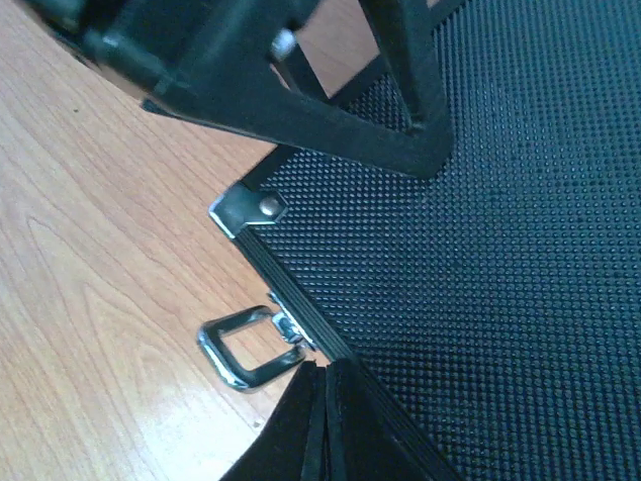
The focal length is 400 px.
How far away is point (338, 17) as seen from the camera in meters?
0.225

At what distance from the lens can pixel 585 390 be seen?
0.316 feet

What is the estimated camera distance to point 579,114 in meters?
0.119

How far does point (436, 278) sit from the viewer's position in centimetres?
11.0

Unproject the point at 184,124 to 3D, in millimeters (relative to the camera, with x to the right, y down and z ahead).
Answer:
(-78, -67, 227)

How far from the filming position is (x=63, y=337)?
20.3 centimetres

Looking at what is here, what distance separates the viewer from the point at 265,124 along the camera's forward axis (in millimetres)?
79

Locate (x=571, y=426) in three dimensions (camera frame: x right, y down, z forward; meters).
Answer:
(0.060, 0.045, 0.094)

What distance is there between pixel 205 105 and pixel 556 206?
0.098m

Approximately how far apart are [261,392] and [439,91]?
0.451 ft

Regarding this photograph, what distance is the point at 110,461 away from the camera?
0.177 metres

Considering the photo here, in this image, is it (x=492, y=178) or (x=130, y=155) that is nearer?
(x=492, y=178)

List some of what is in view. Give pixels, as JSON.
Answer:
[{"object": "protruding silver latch", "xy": [240, 348]}]

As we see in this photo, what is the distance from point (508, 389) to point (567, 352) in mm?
18

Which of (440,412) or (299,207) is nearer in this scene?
(440,412)

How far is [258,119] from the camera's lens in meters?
0.077

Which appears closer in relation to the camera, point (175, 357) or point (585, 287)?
point (585, 287)

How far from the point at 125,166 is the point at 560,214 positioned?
218 mm
